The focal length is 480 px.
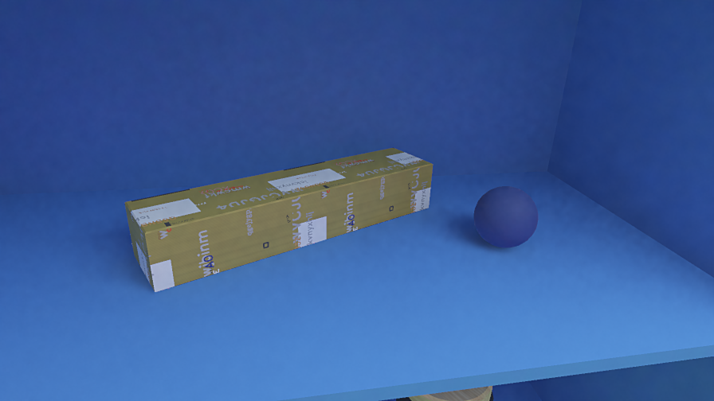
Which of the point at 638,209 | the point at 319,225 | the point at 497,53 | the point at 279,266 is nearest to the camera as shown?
the point at 279,266

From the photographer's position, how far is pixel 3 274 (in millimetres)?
265

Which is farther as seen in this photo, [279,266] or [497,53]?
[497,53]

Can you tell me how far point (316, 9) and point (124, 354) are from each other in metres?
0.26

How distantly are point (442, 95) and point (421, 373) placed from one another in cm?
25.5

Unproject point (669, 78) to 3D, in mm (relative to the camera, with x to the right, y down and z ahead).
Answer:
(203, -79, 309)

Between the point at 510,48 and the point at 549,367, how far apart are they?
0.27m

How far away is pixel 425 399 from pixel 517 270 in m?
0.11

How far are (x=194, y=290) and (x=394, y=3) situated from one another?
252 mm

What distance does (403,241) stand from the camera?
1.032ft

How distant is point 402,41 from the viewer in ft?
1.23

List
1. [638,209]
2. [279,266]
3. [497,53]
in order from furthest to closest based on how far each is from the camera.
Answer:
[497,53] → [638,209] → [279,266]

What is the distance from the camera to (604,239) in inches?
12.81

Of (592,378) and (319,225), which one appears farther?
(592,378)

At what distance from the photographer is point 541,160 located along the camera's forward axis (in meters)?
0.44

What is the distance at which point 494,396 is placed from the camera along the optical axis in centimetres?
48.0

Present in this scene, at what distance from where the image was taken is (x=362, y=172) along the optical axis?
327 mm

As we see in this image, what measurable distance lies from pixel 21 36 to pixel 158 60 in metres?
0.09

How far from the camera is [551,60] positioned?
0.40m

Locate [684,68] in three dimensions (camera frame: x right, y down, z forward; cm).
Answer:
(20.5, -8.3, 29.8)

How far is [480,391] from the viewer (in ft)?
1.04

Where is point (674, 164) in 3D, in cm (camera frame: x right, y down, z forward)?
(20.6, -2.4, 30.8)
